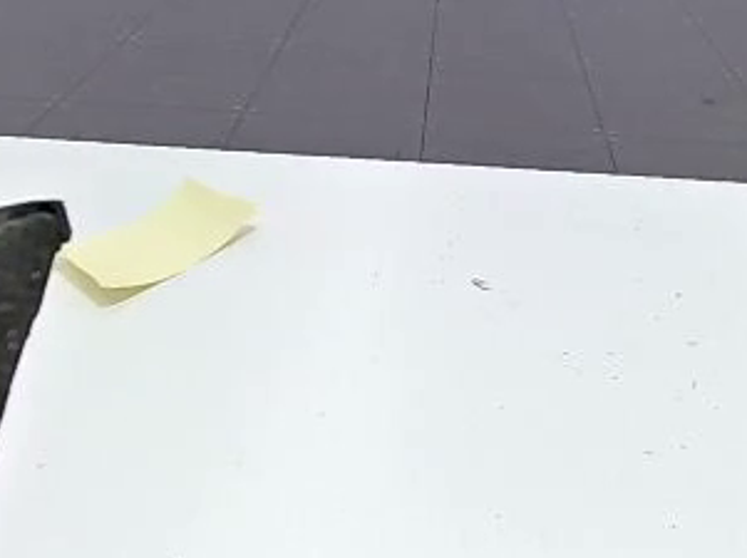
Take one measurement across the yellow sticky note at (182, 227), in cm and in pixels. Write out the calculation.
True size ≈ 8.2 cm
Edge pixels: (89, 277), (236, 199)
Size in pixels = √((236 − 89)² + (277 − 199)²) = 166 px
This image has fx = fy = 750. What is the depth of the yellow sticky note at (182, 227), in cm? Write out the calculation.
Distance = focal length × true size ÷ size in pixels = 750 × 8.2 ÷ 166 = 37.0 cm
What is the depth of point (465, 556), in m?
0.25
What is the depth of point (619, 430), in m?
0.30
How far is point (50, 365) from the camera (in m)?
0.30
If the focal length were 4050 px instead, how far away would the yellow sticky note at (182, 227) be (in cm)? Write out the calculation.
Distance = focal length × true size ÷ size in pixels = 4050 × 8.2 ÷ 166 = 200.1 cm
